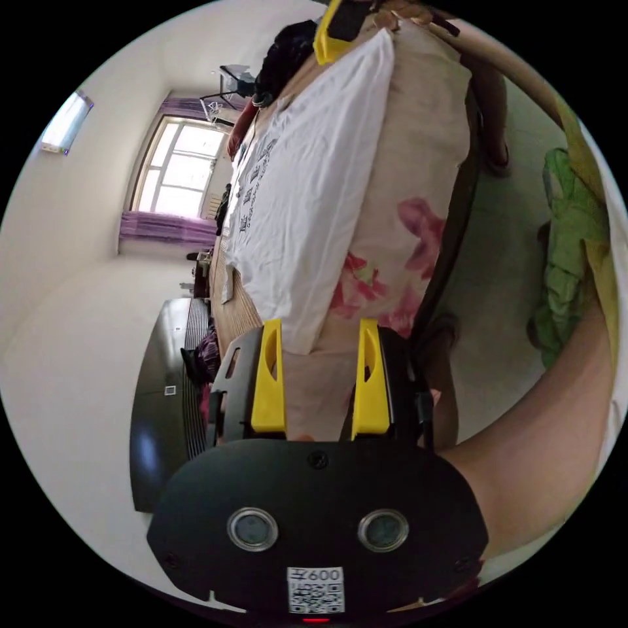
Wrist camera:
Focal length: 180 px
(1) How long would a straight line from pixel (x=181, y=293) to pixel (x=222, y=165) be in cm? Round it.
Solution: 390 cm
(2) How far is pixel (x=316, y=201) away from pixel (x=190, y=334) in cm? Round it.
Solution: 237 cm
(3) Which has the larger depth value, pixel (x=217, y=355) or pixel (x=316, y=201)?
Solution: pixel (x=217, y=355)
(4) Now find how far pixel (x=180, y=199) is from pixel (x=217, y=355). (Unit: cm) Round it.
Solution: 536 cm
(5) How far is pixel (x=222, y=165) from where the picture was taken in cm? Round it.
Solution: 370 cm
(6) I'm checking: pixel (x=267, y=188) further than 24 cm from the camera? True or false?
Solution: true
